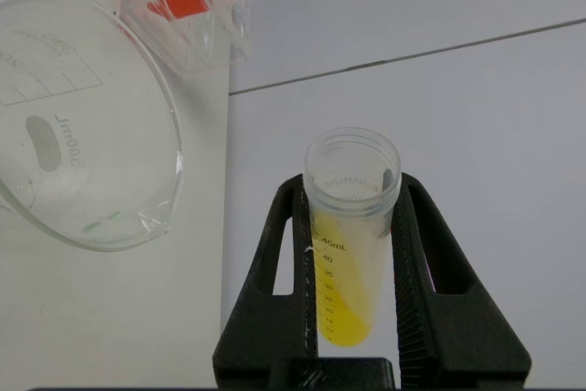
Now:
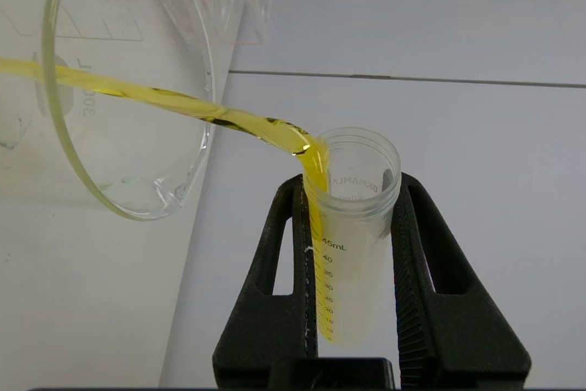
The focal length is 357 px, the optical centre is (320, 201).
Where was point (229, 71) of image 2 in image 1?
[229, 94]
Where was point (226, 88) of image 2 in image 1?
[229, 112]
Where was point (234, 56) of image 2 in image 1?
[231, 77]
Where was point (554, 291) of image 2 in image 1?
out of view
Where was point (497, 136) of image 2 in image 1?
[508, 95]
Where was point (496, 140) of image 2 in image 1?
[509, 99]
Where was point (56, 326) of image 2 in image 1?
[97, 364]
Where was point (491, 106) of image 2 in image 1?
[496, 65]
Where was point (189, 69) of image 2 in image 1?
[185, 100]
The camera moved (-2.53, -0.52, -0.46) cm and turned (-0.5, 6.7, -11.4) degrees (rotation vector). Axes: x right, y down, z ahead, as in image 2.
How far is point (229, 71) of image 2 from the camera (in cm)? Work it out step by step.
In image 1: (229, 94)
Lens distortion: small
Without the rotation = (229, 94) rotated by (0.5, -6.7, 11.4) degrees = (207, 66)
Disparity in x = 207 - 229 = -22 px
Pixels from centre = 207 - 320 = -113 px
Depth = (focal length × move right - pixels from centre × move ahead) / disparity = (357 × (-2.53) - (-113) × (-0.46)) / (-22) = (-903.21 - 51.98) / (-22) = -955.19 / (-22) = 43.4 cm
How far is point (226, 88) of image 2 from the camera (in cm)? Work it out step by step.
In image 1: (229, 112)
Lens distortion: small
Without the rotation = (229, 112) rotated by (0.5, -6.7, 11.4) degrees = (204, 84)
Disparity in x = 204 - 226 = -22 px
Pixels from centre = 204 - 320 = -116 px
Depth = (focal length × move right - pixels from centre × move ahead) / disparity = (357 × (-2.53) - (-116) × (-0.46)) / (-22) = (-903.21 - 53.36) / (-22) = -956.57 / (-22) = 43.5 cm
